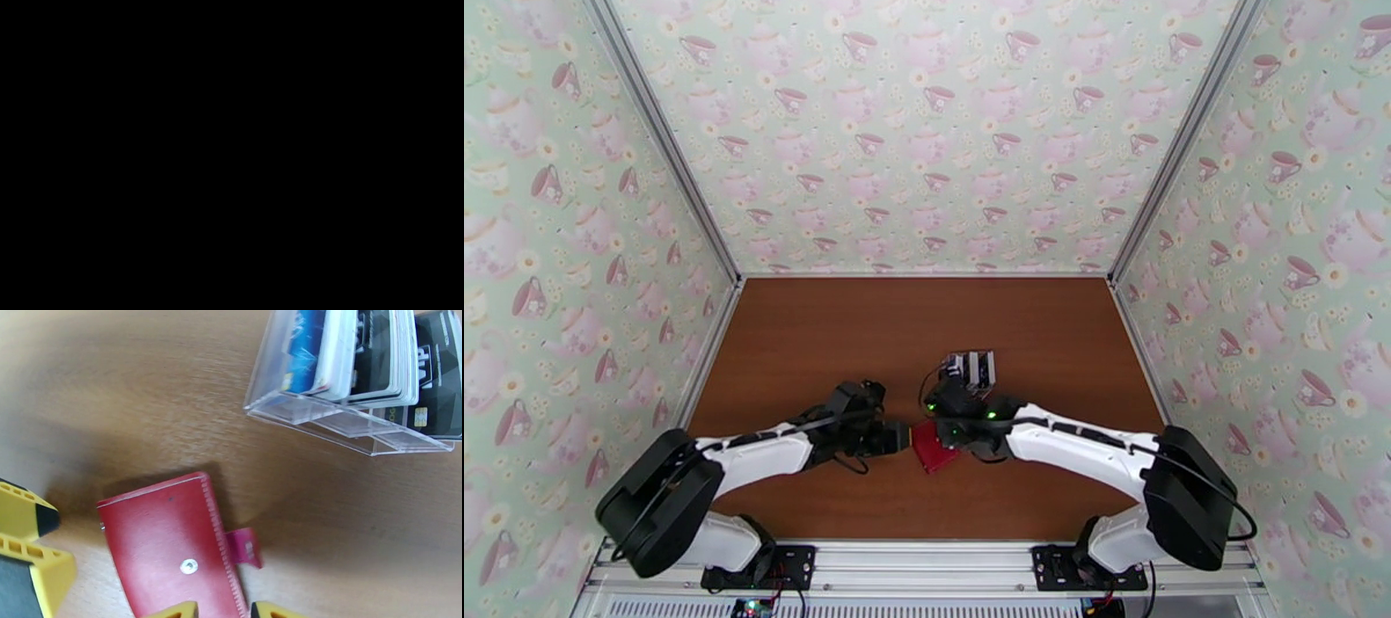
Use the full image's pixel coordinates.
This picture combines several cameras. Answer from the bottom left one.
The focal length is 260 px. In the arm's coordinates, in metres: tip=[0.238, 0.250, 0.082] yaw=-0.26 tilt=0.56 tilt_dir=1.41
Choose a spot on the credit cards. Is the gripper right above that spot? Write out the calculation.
Credit cards: pixel (364, 342)
Going straight down, the gripper lands at: (245, 558)
Error right in the image ~ 0.068 m
Error up in the image ~ 0.122 m
Image right, in the arm's axes = (cos(yaw), sin(yaw)) = (cos(-0.26), sin(-0.26)) = (0.966, -0.257)
Image up, in the arm's axes = (-sin(yaw), cos(yaw)) = (0.257, 0.966)
Move = error right * image right + error up * image up = 0.068 * (0.966, -0.257) + 0.122 * (0.257, 0.966) = (0.097, 0.100) m
New position = tip + move = (0.238, 0.250) + (0.097, 0.100) = (0.335, 0.350) m
Distance to move = sqrt(0.097**2 + 0.100**2) = 0.139 m
Lined up (within 0.02 m)? 0.139 >= 0.02, so no
